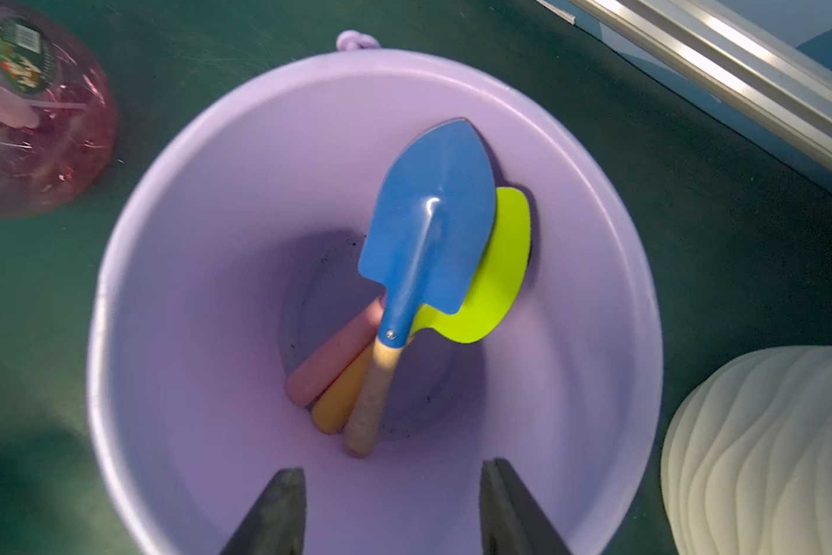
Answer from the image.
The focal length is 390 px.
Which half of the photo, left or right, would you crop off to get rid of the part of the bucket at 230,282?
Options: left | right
left

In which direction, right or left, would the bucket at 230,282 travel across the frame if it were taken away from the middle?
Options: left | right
left

